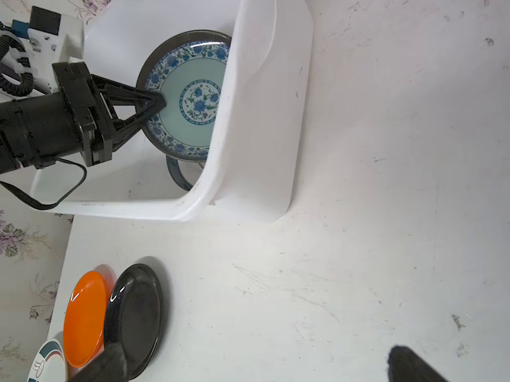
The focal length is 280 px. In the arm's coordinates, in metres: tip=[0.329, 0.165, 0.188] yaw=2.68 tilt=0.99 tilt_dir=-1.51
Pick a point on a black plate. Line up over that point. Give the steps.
Black plate: at (134, 314)
Spot straight below the gripper: (385, 332)
Offset right in the image ≈ -0.363 m
Offset up in the image ≈ 0.006 m
Image right, in the arm's axes = (cos(yaw), sin(yaw)) = (cos(2.68), sin(2.68)) = (-0.895, 0.445)
Image up, in the arm's axes = (-sin(yaw), cos(yaw)) = (-0.445, -0.895)
Move = offset right × image right + offset up × image up = -0.363 × (-0.895, 0.445) + 0.006 × (-0.445, -0.895) = (0.322, -0.167) m
Target = tip + move = (0.329, 0.165) + (0.322, -0.167) = (0.651, -0.002) m
Length of the move = √(0.322² + (-0.167)²) = 0.363 m
Lined up already (within 0.02 m)? 0.363 ≥ 0.02, so no
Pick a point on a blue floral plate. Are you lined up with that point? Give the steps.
Blue floral plate: at (183, 69)
Spot straight below the gripper: (385, 332)
Offset right in the image ≈ -0.175 m
Offset up in the image ≈ 0.280 m
Image right, in the arm's axes = (cos(yaw), sin(yaw)) = (cos(2.68), sin(2.68)) = (-0.895, 0.445)
Image up, in the arm's axes = (-sin(yaw), cos(yaw)) = (-0.445, -0.895)
Move = offset right × image right + offset up × image up = -0.175 × (-0.895, 0.445) + 0.280 × (-0.445, -0.895) = (0.032, -0.328) m
Target = tip + move = (0.329, 0.165) + (0.032, -0.328) = (0.361, -0.163) m
Length of the move = √(0.032² + (-0.328)²) = 0.330 m
Lined up (within 0.02 m)? 0.330 ≥ 0.02, so no
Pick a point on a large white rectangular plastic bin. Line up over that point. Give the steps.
Large white rectangular plastic bin: at (269, 29)
Spot straight below the gripper: (385, 332)
Offset right in the image ≈ -0.034 m
Offset up in the image ≈ 0.226 m
Image right, in the arm's axes = (cos(yaw), sin(yaw)) = (cos(2.68), sin(2.68)) = (-0.895, 0.445)
Image up, in the arm's axes = (-sin(yaw), cos(yaw)) = (-0.445, -0.895)
Move = offset right × image right + offset up × image up = -0.034 × (-0.895, 0.445) + 0.226 × (-0.445, -0.895) = (-0.070, -0.217) m
Target = tip + move = (0.329, 0.165) + (-0.070, -0.217) = (0.259, -0.052) m
Length of the move = √((-0.070)² + (-0.217)²) = 0.228 m
Lined up already (within 0.02 m)? 0.228 ≥ 0.02, so no
